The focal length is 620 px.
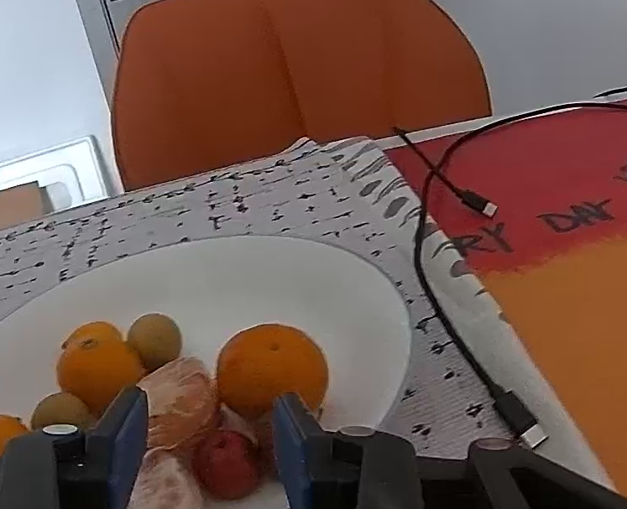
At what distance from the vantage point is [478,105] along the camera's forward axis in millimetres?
767

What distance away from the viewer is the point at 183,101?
72.7 centimetres

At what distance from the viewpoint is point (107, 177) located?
1.714 meters

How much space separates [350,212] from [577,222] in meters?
0.148

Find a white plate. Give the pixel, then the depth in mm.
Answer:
(358, 321), 259 mm

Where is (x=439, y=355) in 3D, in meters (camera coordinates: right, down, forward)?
(0.055, 0.043, 0.265)

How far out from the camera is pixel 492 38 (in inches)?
50.25

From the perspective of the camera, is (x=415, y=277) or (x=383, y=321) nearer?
(x=383, y=321)

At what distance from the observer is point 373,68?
796 mm

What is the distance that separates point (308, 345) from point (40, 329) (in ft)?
0.481

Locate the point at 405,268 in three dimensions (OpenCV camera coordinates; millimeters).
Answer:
(50, 8, 334)

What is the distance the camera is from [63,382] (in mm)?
254

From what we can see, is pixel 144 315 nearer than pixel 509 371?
No

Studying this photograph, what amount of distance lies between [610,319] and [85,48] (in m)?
1.611

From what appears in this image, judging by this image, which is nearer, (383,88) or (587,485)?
(587,485)

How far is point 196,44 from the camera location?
29.29 inches

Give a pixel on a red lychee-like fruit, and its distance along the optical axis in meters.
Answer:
(228, 461), 0.202 meters

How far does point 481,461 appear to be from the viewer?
88 mm
